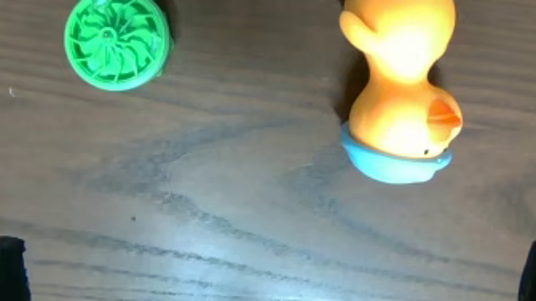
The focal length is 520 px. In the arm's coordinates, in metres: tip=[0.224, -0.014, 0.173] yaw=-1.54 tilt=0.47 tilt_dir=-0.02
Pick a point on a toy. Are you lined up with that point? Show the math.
Toy: pixel (402, 125)
Spot straight below the gripper: (257, 151)
Offset right in the image ≈ 0.065 m
Offset up in the image ≈ 0.018 m
Image right, in the arm's axes = (cos(yaw), sin(yaw)) = (cos(-1.54), sin(-1.54)) = (0.031, -1.000)
Image up, in the arm's axes = (-sin(yaw), cos(yaw)) = (1.000, 0.031)
Move = offset right × image right + offset up × image up = 0.065 × (0.031, -1.000) + 0.018 × (1.000, 0.031) = (0.020, -0.064) m
Goal = tip + move = (0.224, -0.014) + (0.020, -0.064) = (0.244, -0.078) m
Distance to move = √(0.020² + (-0.064)²) = 0.067 m
Lined up (within 0.02 m)? 0.067 ≥ 0.02, so no
